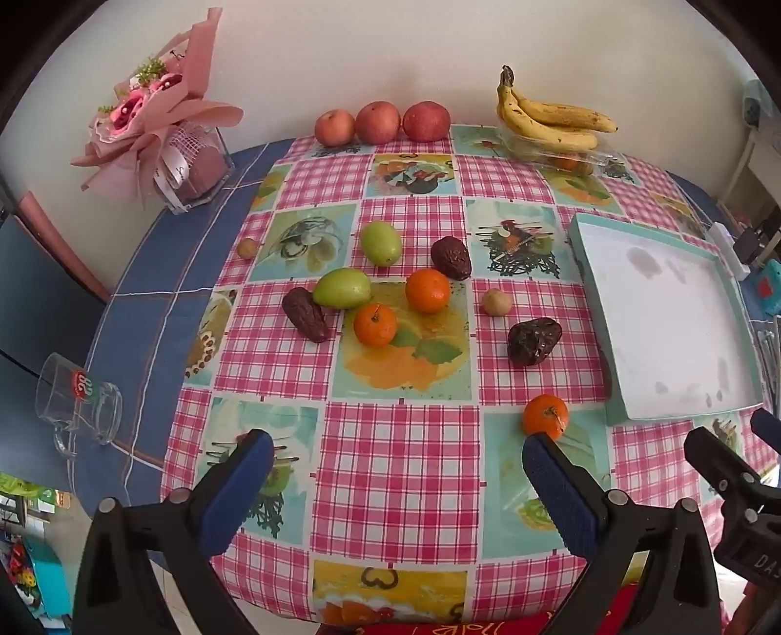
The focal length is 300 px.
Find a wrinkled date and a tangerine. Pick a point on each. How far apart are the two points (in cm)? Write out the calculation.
Wrinkled date: pixel (299, 307), depth ≈ 24.7 cm
Tangerine: pixel (427, 289), depth ≈ 24.0 cm
Offset across the image ≈ 10.9 cm
Depth offset = 24.7 − 24.0 = 0.7 cm
Straight-line distance = √(offset across the image² + depth offset²) = √(10.9² + 0.7²) = 10.9 cm
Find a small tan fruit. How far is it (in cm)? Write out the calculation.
Pixel: (497, 303)
Edges: (482, 296), (510, 310)
Span in pixels = √((510 − 482)² + (310 − 296)²) = 31 px
True span ≈ 2.7 cm
Distance from the camera = focal length × true span ÷ span in pixels = 300 × 2.7 ÷ 31 = 26.1 cm
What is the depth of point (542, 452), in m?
0.088
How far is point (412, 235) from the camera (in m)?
0.308
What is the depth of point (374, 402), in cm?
23.3
